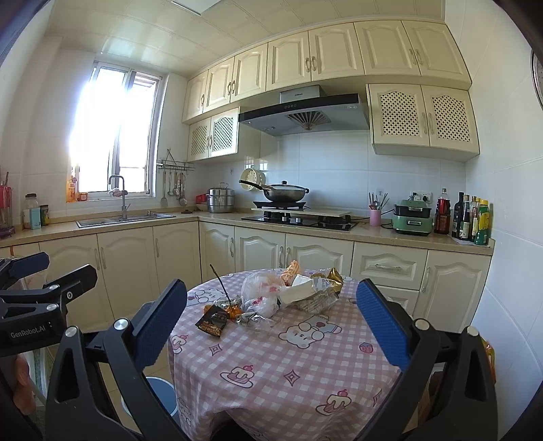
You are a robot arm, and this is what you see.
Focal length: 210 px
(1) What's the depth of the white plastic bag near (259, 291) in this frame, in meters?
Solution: Somewhere near 0.457m.
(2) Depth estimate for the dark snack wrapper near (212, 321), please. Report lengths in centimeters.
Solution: Maybe 38.9cm.
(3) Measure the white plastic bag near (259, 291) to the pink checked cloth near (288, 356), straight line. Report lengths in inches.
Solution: Estimated: 6.9in.
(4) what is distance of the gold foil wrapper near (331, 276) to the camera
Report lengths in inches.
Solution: Estimated at 20.6in.
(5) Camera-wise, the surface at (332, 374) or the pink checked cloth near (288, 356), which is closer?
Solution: The surface at (332, 374) is closest.
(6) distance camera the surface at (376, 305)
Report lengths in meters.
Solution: 0.089m or so.
